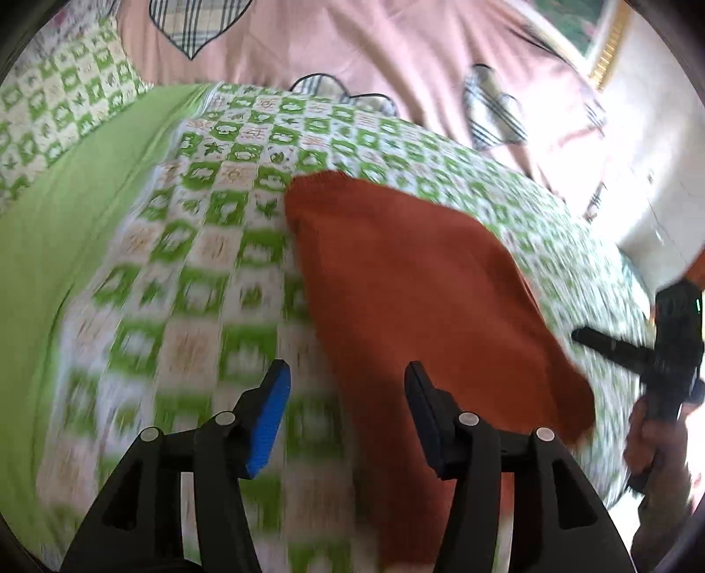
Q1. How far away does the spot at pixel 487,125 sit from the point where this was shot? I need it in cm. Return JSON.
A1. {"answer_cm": 43.9}

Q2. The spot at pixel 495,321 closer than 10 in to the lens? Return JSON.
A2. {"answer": true}

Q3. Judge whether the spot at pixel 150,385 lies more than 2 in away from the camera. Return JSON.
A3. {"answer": true}

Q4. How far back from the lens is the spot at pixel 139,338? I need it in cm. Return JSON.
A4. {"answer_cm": 14.4}

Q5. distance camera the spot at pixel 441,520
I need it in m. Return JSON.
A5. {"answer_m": 0.094}

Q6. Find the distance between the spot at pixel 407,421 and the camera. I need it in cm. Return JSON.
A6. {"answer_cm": 12.5}

